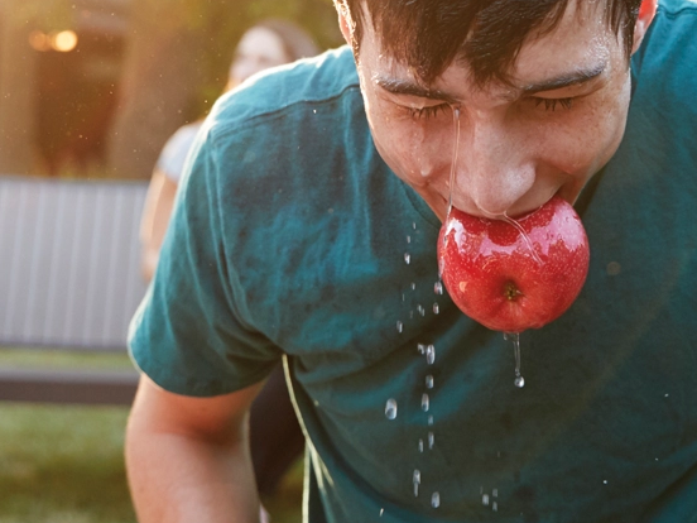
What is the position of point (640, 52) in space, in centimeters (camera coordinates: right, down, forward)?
(28, -20, 148)

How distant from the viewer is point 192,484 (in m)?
1.70

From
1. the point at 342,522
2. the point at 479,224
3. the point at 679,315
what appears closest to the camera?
the point at 479,224

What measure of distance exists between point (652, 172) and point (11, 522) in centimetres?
388

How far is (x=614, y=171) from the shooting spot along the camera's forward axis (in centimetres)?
145

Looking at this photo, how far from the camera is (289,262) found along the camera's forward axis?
5.03 feet

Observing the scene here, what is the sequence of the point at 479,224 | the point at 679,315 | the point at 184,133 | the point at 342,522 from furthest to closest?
the point at 184,133, the point at 342,522, the point at 679,315, the point at 479,224

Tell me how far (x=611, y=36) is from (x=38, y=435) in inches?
234

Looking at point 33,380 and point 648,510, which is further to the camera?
point 33,380

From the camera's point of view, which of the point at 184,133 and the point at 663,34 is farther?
the point at 184,133

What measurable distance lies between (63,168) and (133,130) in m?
4.99

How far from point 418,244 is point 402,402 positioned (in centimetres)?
18

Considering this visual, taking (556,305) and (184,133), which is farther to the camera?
(184,133)

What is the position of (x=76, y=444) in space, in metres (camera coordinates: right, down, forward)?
(-1.14, 0.77, 6.51)

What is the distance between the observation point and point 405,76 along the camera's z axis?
109cm

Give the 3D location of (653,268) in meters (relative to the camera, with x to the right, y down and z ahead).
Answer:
(0.29, 0.01, 1.46)

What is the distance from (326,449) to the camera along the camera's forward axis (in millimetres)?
1753

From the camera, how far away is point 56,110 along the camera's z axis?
18.6 m

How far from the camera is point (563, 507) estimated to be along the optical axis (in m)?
1.60

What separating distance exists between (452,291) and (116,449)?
5338 millimetres

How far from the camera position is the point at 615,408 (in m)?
1.52

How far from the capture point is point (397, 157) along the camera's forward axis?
1180 millimetres

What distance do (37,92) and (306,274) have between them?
648 inches
